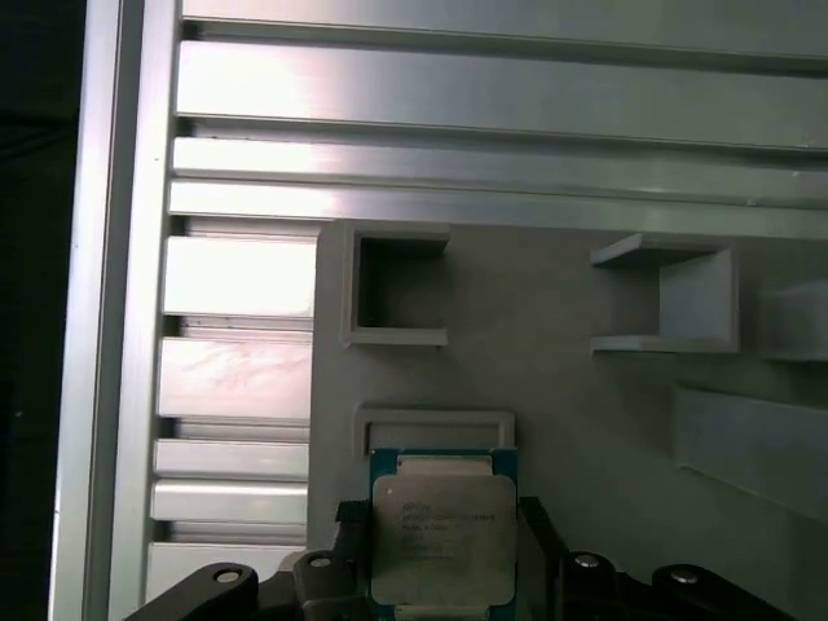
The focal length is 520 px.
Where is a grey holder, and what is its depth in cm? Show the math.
Location: (691, 271)
Edges: (664, 236), (664, 351)
Span in pixels = 351 - 236 = 115 px
True span ≈ 3.7 cm
Depth = focal length × true span / span in pixels = 520 × 3.7 / 115 = 16.7 cm
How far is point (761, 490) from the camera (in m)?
0.156
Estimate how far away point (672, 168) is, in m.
0.212
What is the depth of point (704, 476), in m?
0.201
